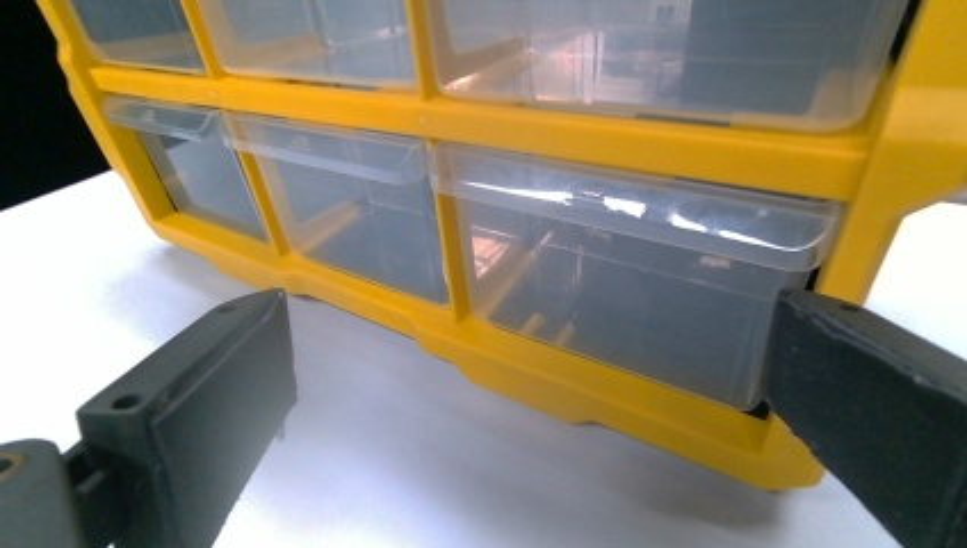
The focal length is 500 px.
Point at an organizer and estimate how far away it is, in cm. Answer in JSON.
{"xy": [726, 62], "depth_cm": 11.5}
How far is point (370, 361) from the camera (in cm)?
23.4
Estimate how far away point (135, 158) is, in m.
0.308
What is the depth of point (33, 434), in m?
0.215
